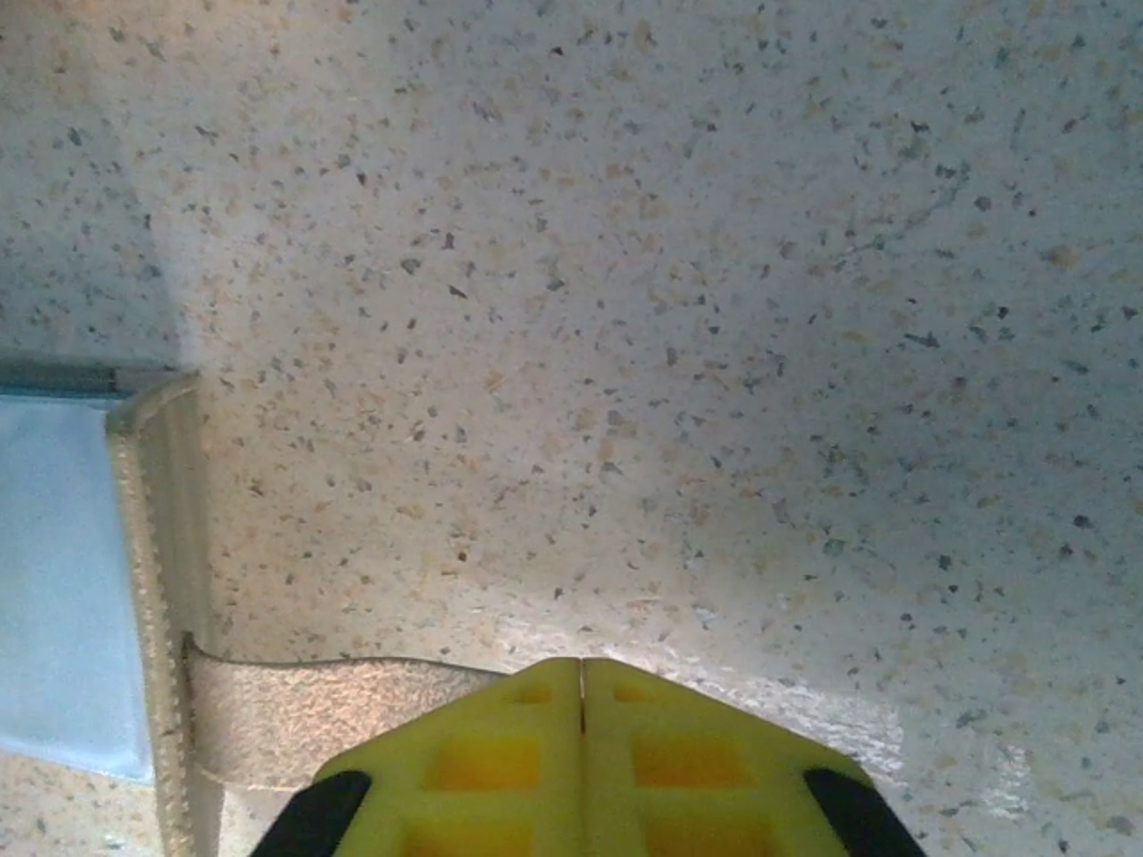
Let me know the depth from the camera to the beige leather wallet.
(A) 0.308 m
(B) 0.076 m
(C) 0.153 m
C

